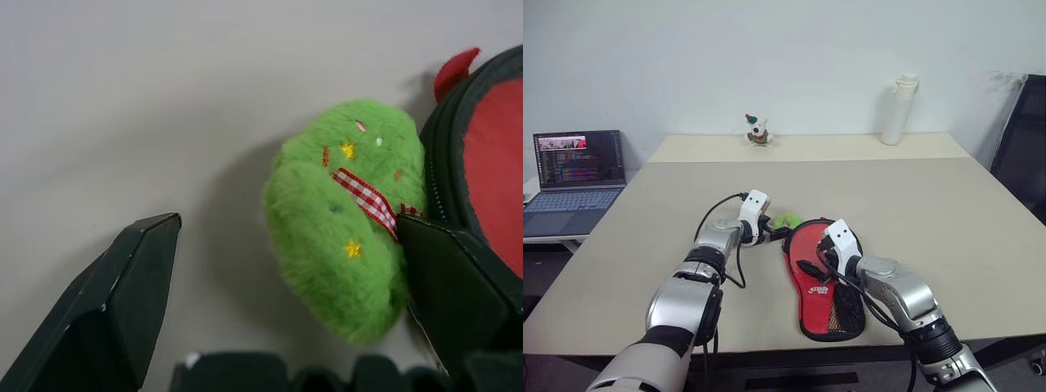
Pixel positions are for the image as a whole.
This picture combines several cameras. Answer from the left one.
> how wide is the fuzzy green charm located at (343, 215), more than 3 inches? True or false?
False
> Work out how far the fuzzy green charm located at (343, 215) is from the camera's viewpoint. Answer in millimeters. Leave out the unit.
84
